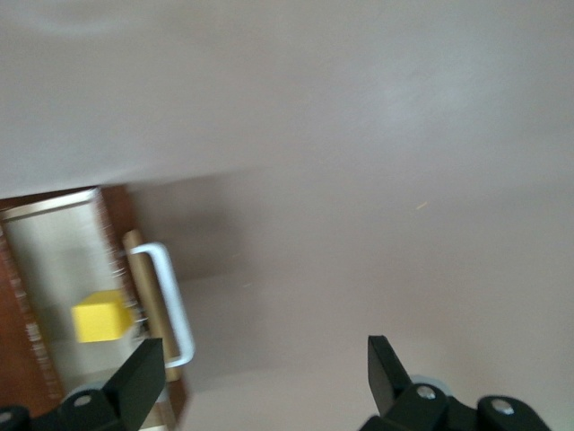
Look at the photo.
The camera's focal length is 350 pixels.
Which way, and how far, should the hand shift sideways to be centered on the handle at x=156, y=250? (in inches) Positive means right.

-6.0

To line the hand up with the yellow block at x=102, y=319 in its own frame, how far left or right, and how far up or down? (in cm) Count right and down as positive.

[-22.0, 9.8]

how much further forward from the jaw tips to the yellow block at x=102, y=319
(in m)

0.258

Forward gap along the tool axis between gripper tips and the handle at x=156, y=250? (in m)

0.273

